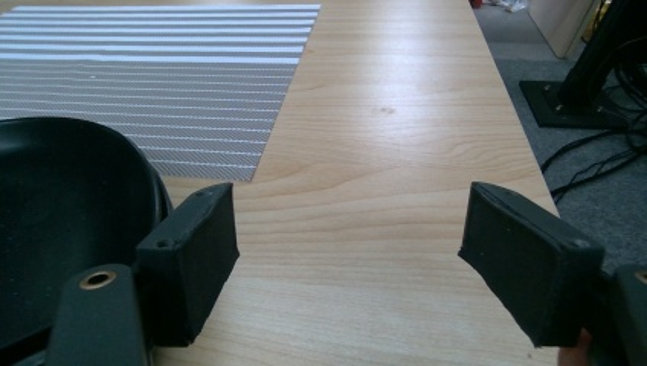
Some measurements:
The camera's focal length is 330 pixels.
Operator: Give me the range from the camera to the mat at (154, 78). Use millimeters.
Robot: 314 mm
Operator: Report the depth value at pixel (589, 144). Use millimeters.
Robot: 1186 mm
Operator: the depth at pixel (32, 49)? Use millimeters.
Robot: 375 mm
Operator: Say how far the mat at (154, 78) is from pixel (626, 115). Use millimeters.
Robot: 1627 mm
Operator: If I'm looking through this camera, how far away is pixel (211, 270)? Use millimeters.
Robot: 81 mm
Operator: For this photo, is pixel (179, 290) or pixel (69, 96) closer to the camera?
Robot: pixel (179, 290)
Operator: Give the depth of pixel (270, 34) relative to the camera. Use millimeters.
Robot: 364 mm
